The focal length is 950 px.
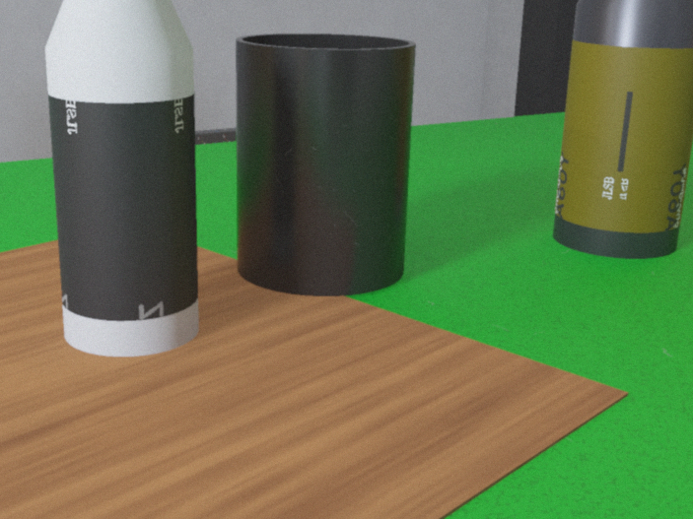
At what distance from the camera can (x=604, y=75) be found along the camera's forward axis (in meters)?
0.50

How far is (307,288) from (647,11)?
0.731ft

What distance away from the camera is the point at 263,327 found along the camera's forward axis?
1.333 feet

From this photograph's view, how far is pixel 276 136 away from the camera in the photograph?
0.43 metres

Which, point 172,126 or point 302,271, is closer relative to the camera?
point 172,126

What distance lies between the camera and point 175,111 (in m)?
0.35

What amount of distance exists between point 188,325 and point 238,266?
0.09 meters

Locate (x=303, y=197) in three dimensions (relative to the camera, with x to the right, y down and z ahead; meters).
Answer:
(-0.020, -0.028, 0.431)

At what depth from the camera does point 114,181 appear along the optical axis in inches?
13.80

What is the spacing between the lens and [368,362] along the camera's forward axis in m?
0.37

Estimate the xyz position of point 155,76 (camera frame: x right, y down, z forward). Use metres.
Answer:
(-0.070, -0.067, 0.345)

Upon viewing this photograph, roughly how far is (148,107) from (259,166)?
0.10 meters

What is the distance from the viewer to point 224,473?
0.29m

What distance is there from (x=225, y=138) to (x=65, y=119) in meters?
1.84

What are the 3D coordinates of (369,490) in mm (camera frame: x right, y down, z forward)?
(7, 70, 285)

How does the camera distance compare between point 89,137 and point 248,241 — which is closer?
point 89,137

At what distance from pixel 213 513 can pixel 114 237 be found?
0.422 feet

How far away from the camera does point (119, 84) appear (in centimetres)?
34.0

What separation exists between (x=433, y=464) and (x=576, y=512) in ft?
0.15

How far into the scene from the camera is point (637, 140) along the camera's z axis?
1.645 ft
